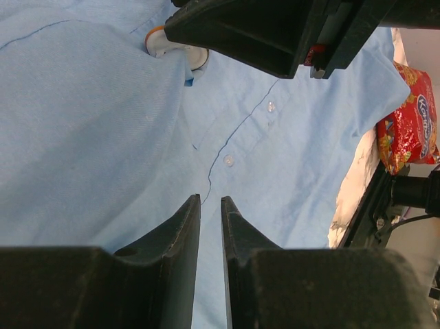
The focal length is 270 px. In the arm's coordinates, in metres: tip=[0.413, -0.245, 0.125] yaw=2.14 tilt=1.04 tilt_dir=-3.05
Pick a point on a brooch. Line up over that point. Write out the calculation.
Brooch: at (197, 57)
Going straight down, the gripper lands at: (152, 192)
Offset right in the image: about 0.013 m
Offset up in the image: about 0.094 m
Image right, in the arm's axes = (cos(yaw), sin(yaw)) = (cos(2.14), sin(2.14)) = (-0.539, 0.842)
Image up, in the arm's axes = (-sin(yaw), cos(yaw)) = (-0.842, -0.539)
Move = offset right * image right + offset up * image up = 0.013 * (-0.539, 0.842) + 0.094 * (-0.842, -0.539) = (-0.086, -0.040) m
Goal = tip + move = (0.413, -0.245) + (-0.086, -0.040) = (0.327, -0.285) m
Length of the move = sqrt((-0.086)^2 + (-0.040)^2) = 0.095 m
Already lined up (within 0.02 m)? 0.095 >= 0.02, so no
